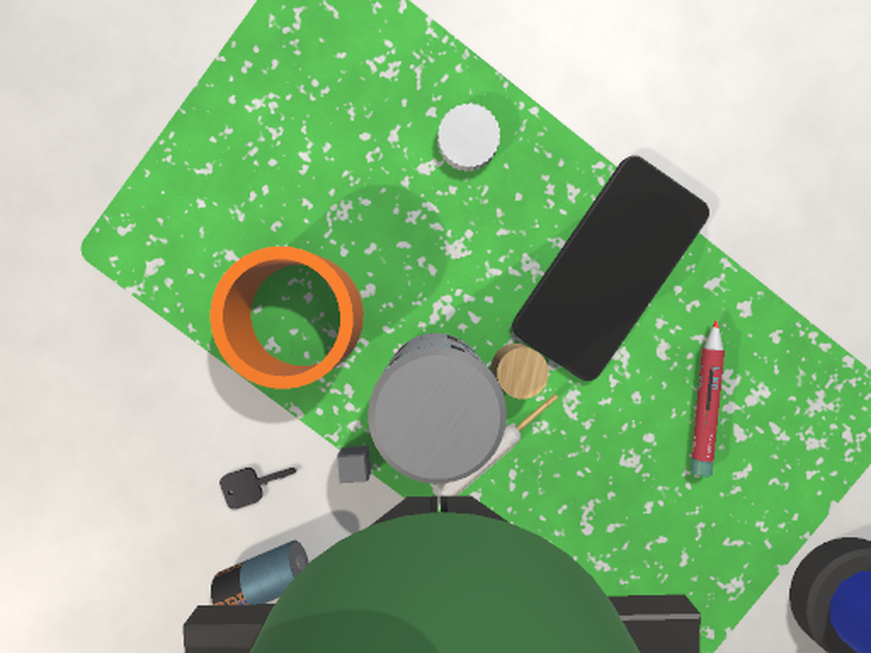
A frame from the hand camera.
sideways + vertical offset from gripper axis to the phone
5.0 inches to the right and 3.2 inches up.
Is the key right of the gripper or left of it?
Confirmed: left.
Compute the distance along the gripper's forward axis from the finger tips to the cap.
Roughly 8.1 inches.
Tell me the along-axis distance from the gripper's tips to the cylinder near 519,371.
Roughly 7.1 inches ahead of the tips.
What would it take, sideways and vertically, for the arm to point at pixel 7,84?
About 12.2 inches to the left and 8.4 inches up.
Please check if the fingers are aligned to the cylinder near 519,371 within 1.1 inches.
No
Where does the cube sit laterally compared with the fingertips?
Something like 2.3 inches to the left.
